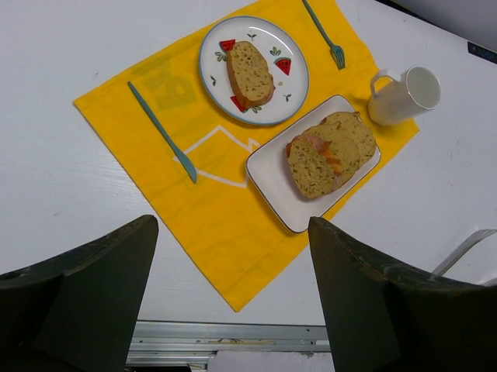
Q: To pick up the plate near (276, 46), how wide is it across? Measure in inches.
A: Approx. 8.1 inches.
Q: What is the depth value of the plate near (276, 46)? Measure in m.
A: Approx. 0.568 metres.
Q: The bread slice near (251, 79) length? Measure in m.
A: Approx. 0.112 metres.
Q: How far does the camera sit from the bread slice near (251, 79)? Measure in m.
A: Approx. 0.515 metres.
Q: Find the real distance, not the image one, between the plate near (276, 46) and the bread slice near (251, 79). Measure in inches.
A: Approx. 4.3 inches.
